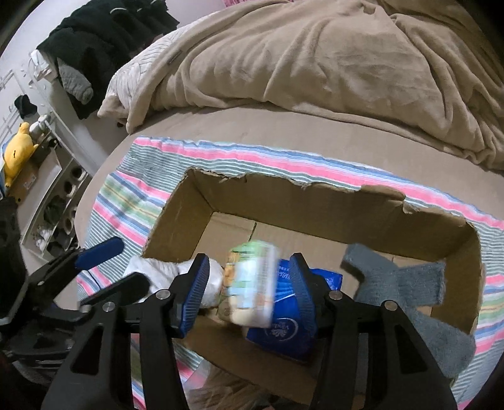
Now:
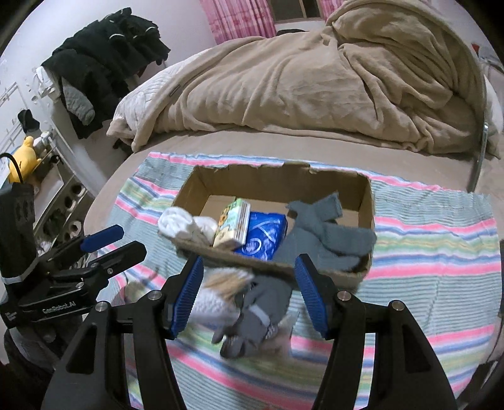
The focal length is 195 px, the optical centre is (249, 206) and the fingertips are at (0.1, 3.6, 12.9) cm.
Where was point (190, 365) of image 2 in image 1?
out of view
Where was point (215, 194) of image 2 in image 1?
[222, 211]
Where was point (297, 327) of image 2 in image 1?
out of view
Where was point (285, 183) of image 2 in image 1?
[347, 214]
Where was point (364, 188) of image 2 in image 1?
[464, 241]
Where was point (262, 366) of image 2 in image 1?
out of view
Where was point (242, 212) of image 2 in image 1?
[263, 270]
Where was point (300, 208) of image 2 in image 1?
[371, 268]
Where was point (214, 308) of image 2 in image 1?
out of view
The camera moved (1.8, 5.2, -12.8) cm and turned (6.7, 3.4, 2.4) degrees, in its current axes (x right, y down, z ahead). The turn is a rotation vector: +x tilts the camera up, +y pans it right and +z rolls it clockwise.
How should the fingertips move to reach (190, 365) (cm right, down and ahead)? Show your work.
In image 1: out of view, so can't triangulate
Depth ≈ 16.7 cm
Right of the camera ≈ -7.1 cm
Down from the camera ≈ 19.0 cm
Offset = (right, down, depth) - fingertips = (-7.1, 19.0, 16.7) - (0.1, 3.6, 12.9) = (-7.2, 15.4, 3.8) cm
Is that point where the fingertips would close? no
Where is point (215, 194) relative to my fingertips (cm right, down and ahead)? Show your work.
In image 1: (222, 211)
Lens distortion: small
Corrected for the turn = (222, 211) rotated by (-6.7, -3.4, -2.4) degrees = (210, 236)
Disparity in y = 236 - 194 = 42 px
Pixels from centre = 236 - 206 = 30 px
Depth = (focal length × move down - pixels from centre × move ahead) / disparity = (195 × 5.2 - 30 × (-12.8)) / 42 = (1014 - (-384)) / 42 = 1398 / 42 = 33.3 cm
Right of the camera = (x - centre x) × depth / focal length = (215 - 249) × 33.3 / 195 = -5.8 cm
Down from the camera = (y - centre y) × depth / focal length = (194 - 206) × 33.3 / 195 = -2.0 cm
Offset = (right, down, depth) - fingertips = (-5.8, -2.0, 33.3) - (0.1, 3.6, 12.9) = (-5.9, -5.6, 20.4) cm
Is that point where the fingertips would close? no
